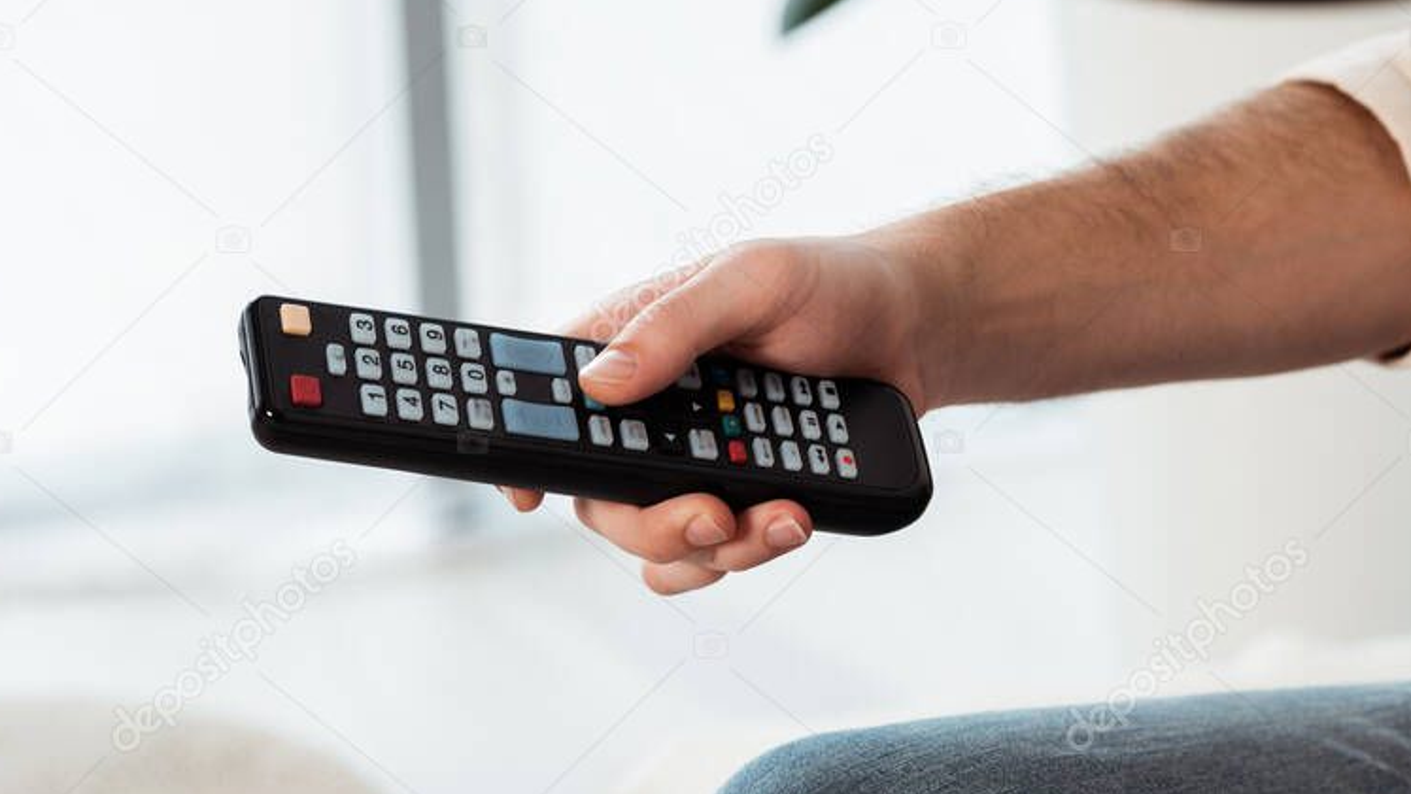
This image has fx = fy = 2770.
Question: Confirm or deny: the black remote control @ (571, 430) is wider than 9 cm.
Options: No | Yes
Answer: No

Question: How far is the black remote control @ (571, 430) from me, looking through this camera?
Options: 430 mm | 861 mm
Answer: 861 mm

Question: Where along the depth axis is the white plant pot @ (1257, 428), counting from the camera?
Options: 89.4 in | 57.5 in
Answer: 57.5 in

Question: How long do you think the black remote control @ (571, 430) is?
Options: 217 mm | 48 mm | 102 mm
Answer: 217 mm

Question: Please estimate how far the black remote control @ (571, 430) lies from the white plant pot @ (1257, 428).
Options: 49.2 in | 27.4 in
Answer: 27.4 in

